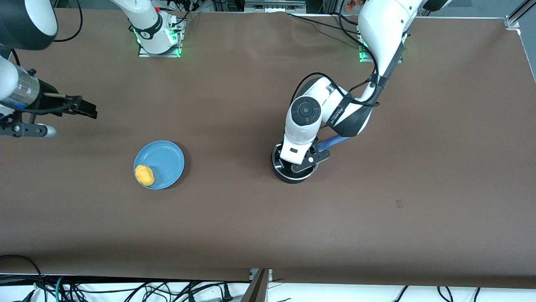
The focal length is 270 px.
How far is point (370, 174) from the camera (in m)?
1.080
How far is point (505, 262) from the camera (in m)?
0.978
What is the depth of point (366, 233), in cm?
100.6
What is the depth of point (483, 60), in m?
1.254
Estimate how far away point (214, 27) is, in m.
1.308
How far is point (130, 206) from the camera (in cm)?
103.7
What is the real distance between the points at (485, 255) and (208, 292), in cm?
99.9
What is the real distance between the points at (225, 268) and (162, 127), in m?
0.617
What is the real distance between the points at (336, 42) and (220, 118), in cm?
64.5
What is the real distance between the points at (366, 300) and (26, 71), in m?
1.125
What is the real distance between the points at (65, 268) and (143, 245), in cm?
27.2
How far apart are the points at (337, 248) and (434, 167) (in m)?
0.511
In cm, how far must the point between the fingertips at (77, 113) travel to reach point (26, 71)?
20.6
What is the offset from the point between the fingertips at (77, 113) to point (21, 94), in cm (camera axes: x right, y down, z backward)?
4.1, -0.8, 20.9
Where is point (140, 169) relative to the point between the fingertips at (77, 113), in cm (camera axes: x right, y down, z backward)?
2.9, 16.6, -29.6
